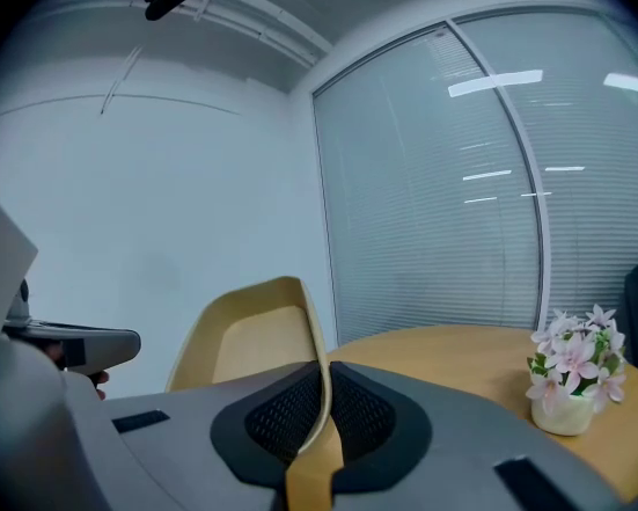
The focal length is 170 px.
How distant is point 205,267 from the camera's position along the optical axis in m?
0.810

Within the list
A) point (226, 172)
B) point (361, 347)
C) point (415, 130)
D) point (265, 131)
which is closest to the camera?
point (361, 347)

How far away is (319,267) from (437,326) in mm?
731

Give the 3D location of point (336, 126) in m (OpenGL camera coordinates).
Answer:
(0.097, 0.817, -0.984)

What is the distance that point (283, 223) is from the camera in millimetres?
1139

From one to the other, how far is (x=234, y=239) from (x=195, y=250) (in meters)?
0.216

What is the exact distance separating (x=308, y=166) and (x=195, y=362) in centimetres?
121.2

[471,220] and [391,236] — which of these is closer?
[471,220]

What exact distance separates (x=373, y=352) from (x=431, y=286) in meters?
0.422

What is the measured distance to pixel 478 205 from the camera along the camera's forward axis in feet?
1.732

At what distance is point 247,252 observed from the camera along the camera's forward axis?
3.172 ft

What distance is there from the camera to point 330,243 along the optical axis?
1070 mm

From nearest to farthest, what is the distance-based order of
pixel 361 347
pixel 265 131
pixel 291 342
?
pixel 291 342 → pixel 361 347 → pixel 265 131

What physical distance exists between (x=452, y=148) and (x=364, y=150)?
0.449 m

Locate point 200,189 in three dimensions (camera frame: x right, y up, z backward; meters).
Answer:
(-0.618, 0.353, -0.813)

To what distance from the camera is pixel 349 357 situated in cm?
46.3

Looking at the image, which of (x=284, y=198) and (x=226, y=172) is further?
(x=284, y=198)

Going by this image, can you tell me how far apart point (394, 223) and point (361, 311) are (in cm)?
50.9

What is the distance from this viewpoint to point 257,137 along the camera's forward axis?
3.436ft

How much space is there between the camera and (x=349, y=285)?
99.2 cm

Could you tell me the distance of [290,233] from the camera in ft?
3.840

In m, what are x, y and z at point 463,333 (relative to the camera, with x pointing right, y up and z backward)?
(0.507, -0.265, -0.460)
